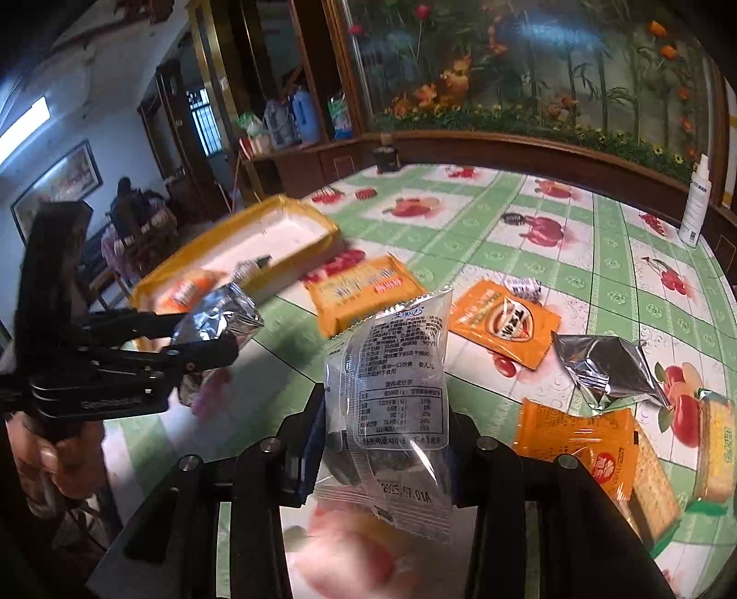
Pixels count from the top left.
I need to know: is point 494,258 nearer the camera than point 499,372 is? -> no
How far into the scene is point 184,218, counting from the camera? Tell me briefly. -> The depth is 341.7 cm.
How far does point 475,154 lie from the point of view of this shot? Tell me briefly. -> Point 475,154 sits about 104.1 cm away.
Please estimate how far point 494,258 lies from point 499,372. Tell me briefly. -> Close to 15.1 cm.
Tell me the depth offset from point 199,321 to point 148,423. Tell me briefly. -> Point 148,423 sits 3.6 cm further back.
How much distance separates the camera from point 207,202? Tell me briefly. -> That's 300.6 cm.
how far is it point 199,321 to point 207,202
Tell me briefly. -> Roughly 382.5 cm.
